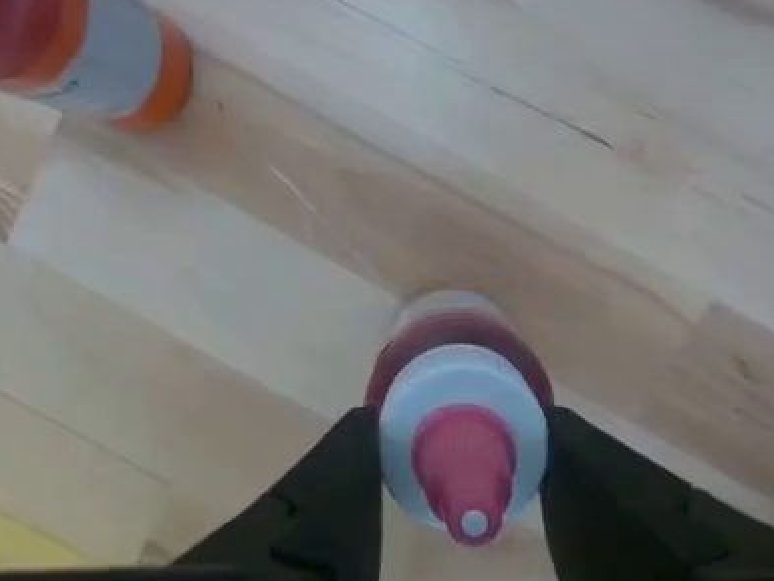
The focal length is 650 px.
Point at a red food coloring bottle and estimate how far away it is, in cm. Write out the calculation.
Pixel: (455, 421)
Edge pixels: (379, 411), (547, 426)
Size in pixels = sqrt((547 - 379)^2 + (426 - 411)^2) = 169 px
True size: about 2.5 cm
Depth = focal length * true size / size in pixels = 650 * 2.5 / 169 = 9.6 cm
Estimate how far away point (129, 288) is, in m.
0.194
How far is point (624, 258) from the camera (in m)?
0.186
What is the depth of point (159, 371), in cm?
19.8
